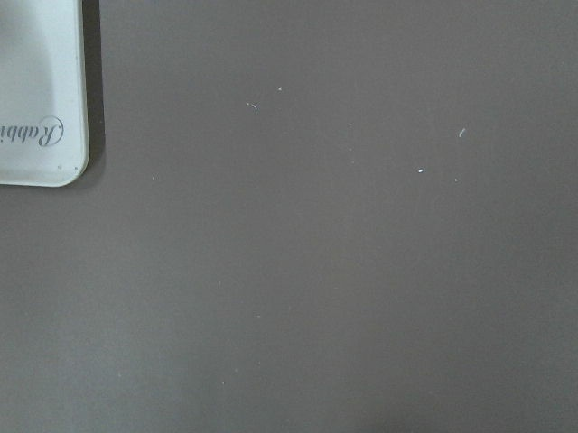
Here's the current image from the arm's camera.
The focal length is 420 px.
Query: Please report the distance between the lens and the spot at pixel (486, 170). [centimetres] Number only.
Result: 32.7
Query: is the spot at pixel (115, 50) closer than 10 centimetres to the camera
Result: No.
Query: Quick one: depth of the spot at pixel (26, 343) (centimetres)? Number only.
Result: 42.6
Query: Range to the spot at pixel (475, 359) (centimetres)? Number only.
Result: 35.5
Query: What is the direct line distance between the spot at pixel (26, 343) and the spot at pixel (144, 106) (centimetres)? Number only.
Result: 27.2
